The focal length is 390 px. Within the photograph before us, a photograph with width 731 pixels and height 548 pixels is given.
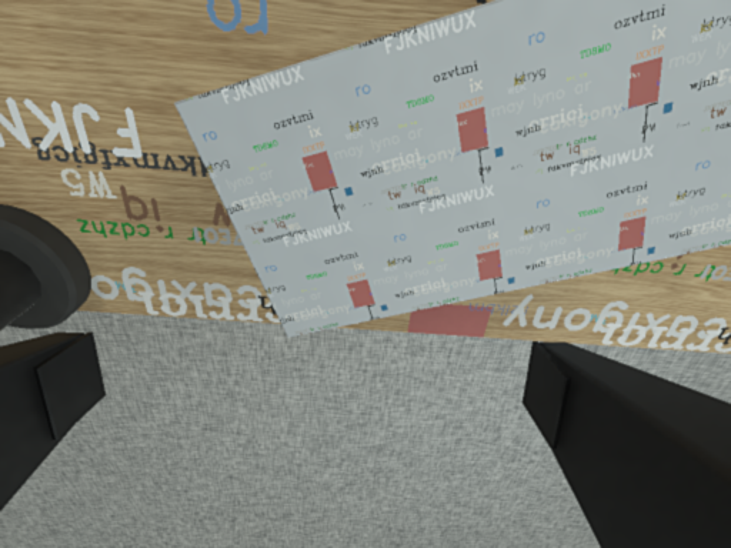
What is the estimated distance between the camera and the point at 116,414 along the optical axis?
1.455 metres

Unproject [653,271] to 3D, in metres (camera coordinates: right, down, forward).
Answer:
(0.201, -0.002, 0.272)

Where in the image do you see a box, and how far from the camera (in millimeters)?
(477,154), 149 millimeters

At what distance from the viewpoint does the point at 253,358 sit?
4.273ft

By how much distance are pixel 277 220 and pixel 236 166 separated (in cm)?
2.7

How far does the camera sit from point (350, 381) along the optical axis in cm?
135.3

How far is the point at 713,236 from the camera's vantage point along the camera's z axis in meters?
0.166

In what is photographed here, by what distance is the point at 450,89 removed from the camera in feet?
0.451

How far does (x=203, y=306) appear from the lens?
29.1 cm

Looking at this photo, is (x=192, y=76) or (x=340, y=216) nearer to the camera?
(x=340, y=216)

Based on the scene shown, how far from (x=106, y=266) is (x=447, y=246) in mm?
242

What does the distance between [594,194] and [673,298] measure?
189 mm

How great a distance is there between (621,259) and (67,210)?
31.9cm

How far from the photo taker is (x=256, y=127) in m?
0.145

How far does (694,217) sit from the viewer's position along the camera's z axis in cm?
16.1

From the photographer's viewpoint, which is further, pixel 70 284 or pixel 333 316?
pixel 70 284

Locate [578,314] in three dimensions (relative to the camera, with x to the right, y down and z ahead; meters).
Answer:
(0.160, 0.031, 0.291)

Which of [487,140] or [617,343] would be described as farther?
[617,343]
